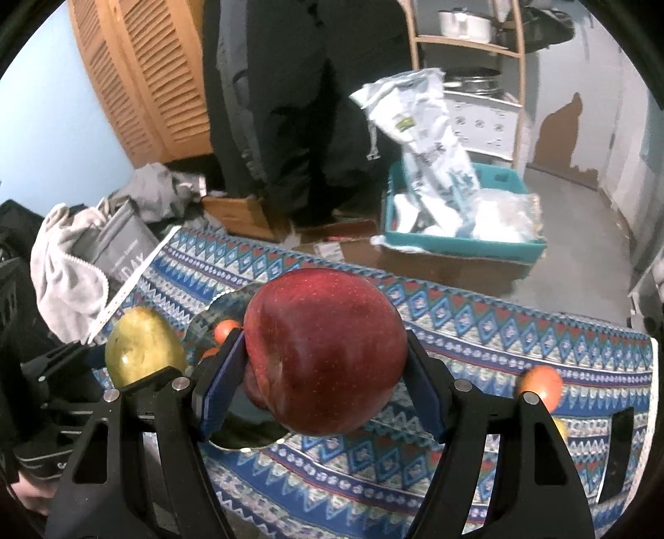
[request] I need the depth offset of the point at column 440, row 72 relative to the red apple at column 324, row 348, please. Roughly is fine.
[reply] ~30 cm.
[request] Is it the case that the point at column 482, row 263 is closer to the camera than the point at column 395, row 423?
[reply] No.
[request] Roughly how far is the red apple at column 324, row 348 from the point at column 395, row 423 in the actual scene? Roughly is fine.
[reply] ~24 cm.
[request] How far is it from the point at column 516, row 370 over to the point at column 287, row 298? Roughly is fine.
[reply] ~34 cm.
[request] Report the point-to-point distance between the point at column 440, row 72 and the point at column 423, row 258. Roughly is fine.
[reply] ~41 cm.
